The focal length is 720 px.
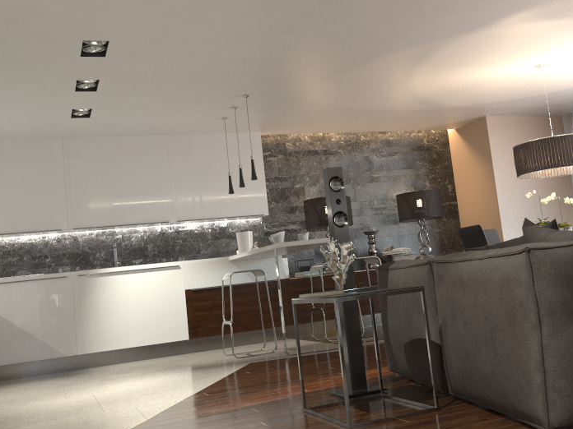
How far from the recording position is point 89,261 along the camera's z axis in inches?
332

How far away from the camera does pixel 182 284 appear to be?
8050 mm

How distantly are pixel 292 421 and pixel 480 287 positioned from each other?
1.15m

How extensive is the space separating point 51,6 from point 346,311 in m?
2.61

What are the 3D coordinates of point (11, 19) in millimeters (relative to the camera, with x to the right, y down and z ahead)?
(-1749, -1253, 4712)

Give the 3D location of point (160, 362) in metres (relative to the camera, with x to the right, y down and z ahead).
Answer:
(-1.24, 1.46, 7.34)

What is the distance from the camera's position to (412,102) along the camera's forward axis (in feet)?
26.5

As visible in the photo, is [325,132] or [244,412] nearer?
[244,412]

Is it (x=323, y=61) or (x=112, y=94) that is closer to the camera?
(x=323, y=61)

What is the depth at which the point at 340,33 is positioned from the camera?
5520 mm

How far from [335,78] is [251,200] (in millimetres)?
2434

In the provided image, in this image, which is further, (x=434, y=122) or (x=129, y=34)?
(x=434, y=122)

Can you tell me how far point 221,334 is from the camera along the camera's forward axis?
8113 mm

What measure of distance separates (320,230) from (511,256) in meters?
6.67

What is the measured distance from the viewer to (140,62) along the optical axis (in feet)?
19.1

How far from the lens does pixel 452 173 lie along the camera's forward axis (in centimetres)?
1009

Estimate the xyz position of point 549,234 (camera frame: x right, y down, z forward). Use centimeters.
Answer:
(113, 9, 304)

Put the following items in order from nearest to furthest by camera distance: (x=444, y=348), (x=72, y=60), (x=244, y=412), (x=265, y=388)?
1. (x=444, y=348)
2. (x=244, y=412)
3. (x=265, y=388)
4. (x=72, y=60)

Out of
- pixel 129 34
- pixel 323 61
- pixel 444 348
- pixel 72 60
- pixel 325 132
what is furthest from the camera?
pixel 325 132

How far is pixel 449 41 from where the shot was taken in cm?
597

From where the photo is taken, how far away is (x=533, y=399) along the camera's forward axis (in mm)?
2604

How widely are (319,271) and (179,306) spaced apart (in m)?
2.05

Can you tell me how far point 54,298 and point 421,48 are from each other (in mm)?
4464
